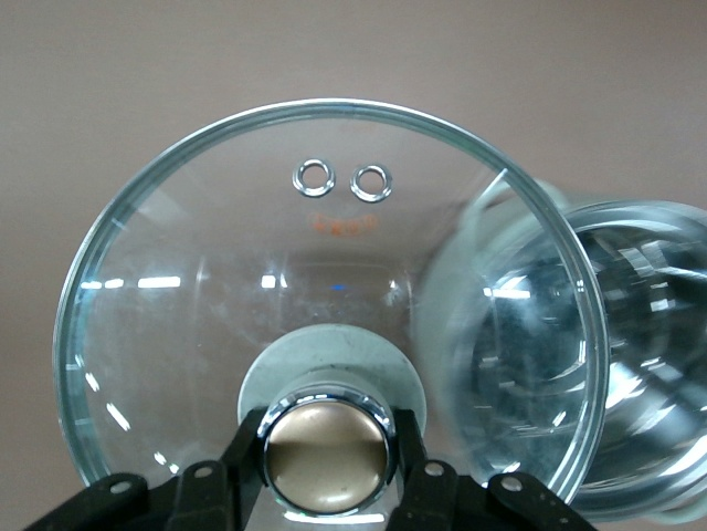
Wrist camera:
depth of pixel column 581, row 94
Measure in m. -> 0.385
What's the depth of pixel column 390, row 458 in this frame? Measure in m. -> 0.133
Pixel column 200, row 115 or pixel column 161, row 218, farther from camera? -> pixel column 200, row 115
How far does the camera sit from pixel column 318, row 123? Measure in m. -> 0.175
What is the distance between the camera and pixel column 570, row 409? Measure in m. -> 0.205
